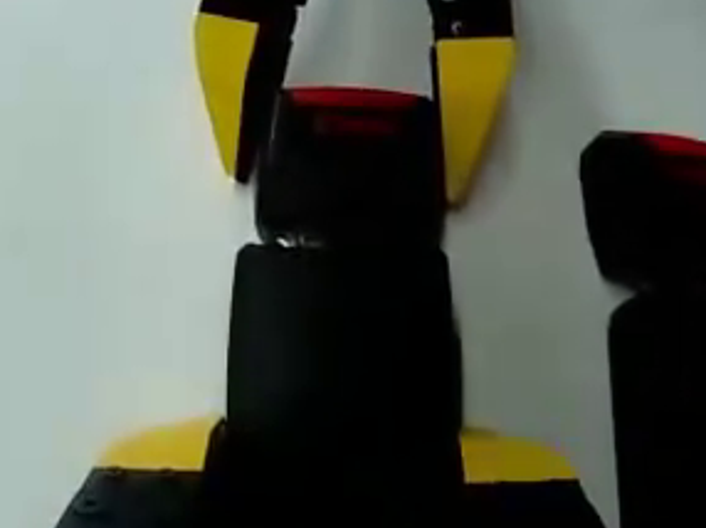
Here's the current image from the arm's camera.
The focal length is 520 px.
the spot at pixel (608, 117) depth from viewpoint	0.174 m
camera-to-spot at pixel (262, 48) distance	0.134 m
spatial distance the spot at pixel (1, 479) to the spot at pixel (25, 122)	0.126 m
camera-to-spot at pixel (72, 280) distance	0.141 m
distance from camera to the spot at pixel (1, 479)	0.117 m
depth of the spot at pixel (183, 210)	0.152 m
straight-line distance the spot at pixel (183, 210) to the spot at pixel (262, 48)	0.054 m
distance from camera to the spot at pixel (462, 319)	0.144 m
